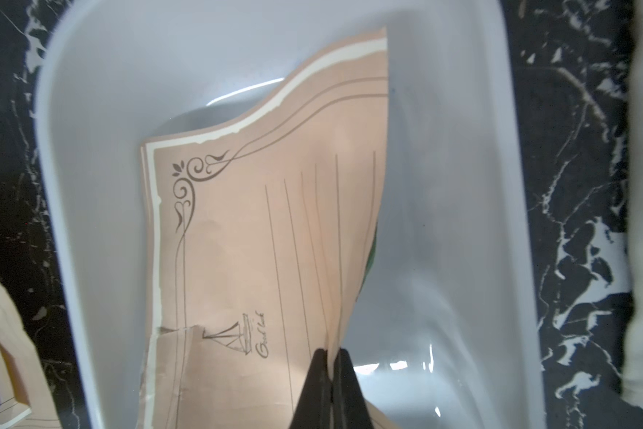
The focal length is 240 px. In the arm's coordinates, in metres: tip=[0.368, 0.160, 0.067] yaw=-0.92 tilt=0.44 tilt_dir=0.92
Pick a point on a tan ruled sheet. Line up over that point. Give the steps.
Tan ruled sheet: at (264, 187)
Where the gripper would land: (345, 310)
Gap right in the picture: about -0.039 m
Gap up in the picture: about 0.065 m
Picture right, in the arm's axes = (cos(yaw), sin(yaw)) = (cos(-0.92), sin(-0.92)) = (0.606, -0.796)
Picture up, in the arm's axes = (-sin(yaw), cos(yaw)) = (0.796, 0.606)
Move = gap right * picture right + gap up * picture up = -0.039 * (0.606, -0.796) + 0.065 * (0.796, 0.606) = (0.028, 0.070) m
New position = tip + move = (0.368, 0.160) + (0.028, 0.070) = (0.396, 0.230) m
Length of the move = sqrt(0.028^2 + 0.070^2) = 0.075 m
Already lined up (within 0.02 m)? 0.075 >= 0.02, so no
